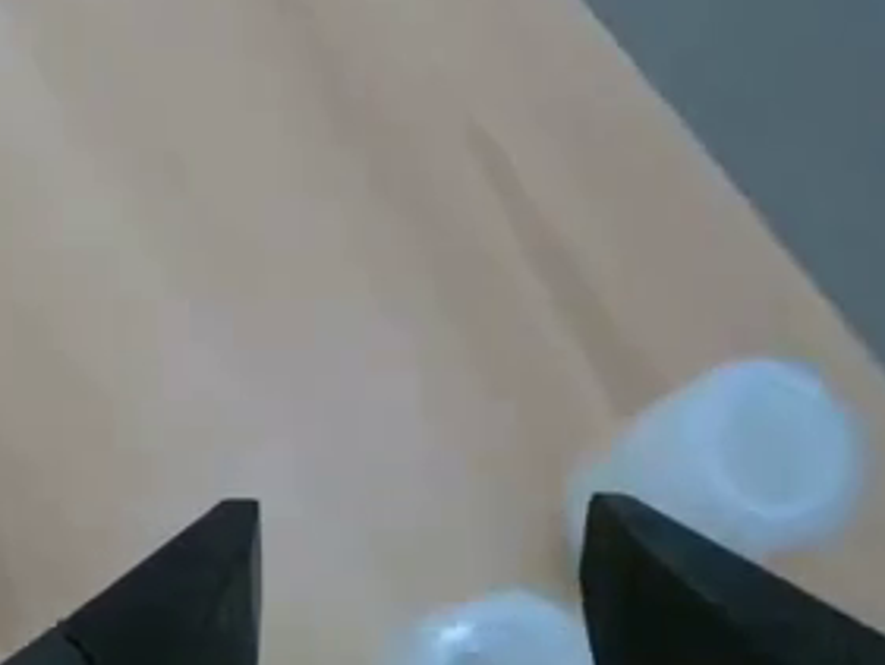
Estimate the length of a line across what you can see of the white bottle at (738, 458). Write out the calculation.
Physical span ~ 5.1 cm
Edges: (593, 458), (861, 458)
Span in pixels = 861 - 593 = 268 px
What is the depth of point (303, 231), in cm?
24.0
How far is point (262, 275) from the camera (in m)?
0.235
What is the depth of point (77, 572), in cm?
20.9
